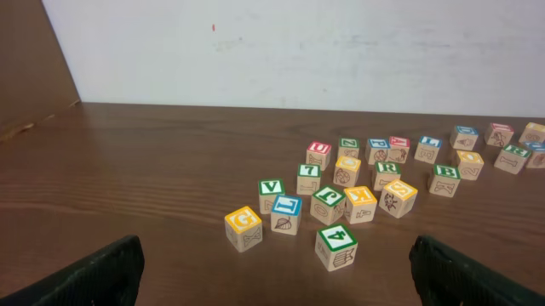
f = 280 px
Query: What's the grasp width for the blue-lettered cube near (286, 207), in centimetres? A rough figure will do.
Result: 3 cm.
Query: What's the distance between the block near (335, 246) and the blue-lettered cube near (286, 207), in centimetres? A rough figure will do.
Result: 7 cm.
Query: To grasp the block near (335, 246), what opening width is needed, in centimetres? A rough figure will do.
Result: 4 cm.
